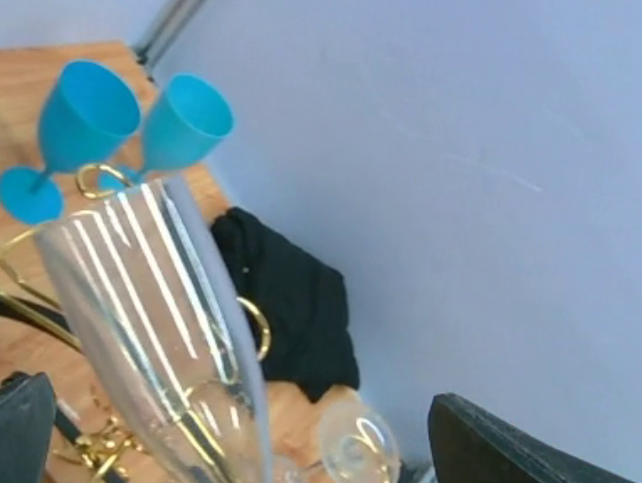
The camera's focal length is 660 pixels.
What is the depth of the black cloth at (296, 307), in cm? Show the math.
True size ≈ 22.6 cm
Opposite edges: (266, 226), (327, 390)
Apparent size = √((327 − 266)² + (390 − 226)²) = 175 px
Depth = focal length × true size / apparent size = 660 × 22.6 / 175 = 85.2 cm
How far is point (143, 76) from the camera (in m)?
0.917
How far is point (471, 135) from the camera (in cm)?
75.3
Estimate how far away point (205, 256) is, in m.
0.206
